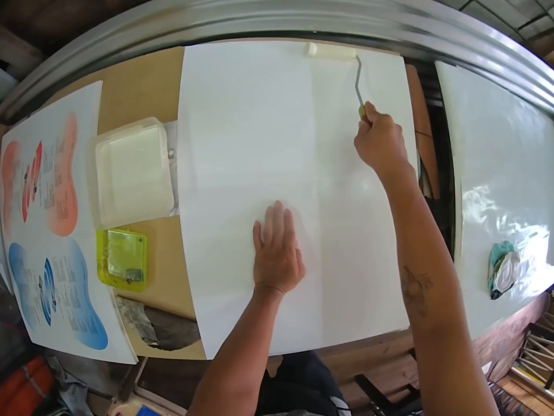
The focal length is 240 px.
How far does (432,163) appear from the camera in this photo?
0.525m

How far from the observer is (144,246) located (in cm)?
44.9

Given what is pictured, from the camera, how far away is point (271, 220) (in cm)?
45.9

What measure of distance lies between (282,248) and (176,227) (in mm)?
213

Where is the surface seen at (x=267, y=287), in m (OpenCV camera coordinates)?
(-0.020, 0.145, 0.433)

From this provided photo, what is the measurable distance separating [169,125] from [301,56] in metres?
0.302

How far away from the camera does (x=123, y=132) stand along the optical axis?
0.393m

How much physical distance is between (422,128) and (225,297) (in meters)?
0.601

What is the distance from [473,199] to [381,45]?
0.450 metres

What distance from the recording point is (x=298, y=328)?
0.498 metres

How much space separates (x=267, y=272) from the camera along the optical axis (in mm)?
437

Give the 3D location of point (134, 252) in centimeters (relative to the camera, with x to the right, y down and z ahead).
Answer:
(-31.0, 8.9, 45.5)

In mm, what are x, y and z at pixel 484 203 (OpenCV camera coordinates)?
(546, -20, 473)

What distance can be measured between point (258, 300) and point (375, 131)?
0.341m

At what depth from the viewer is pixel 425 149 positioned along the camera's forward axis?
51.7 centimetres

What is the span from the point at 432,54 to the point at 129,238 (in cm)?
87.7

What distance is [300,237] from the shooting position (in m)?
0.485

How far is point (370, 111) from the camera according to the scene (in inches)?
14.45
